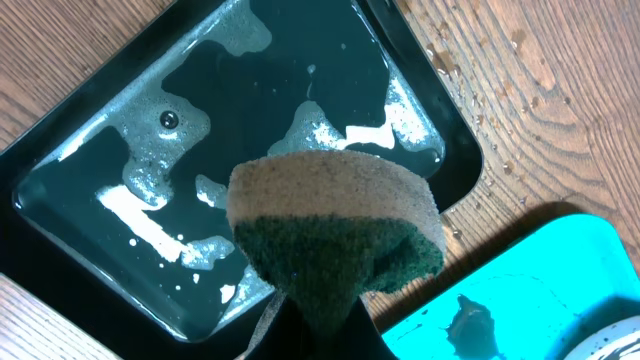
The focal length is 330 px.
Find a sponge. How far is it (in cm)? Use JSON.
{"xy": [332, 211], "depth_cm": 6.9}
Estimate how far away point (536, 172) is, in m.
0.255
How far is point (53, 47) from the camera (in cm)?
19.2
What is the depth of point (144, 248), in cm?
23.2
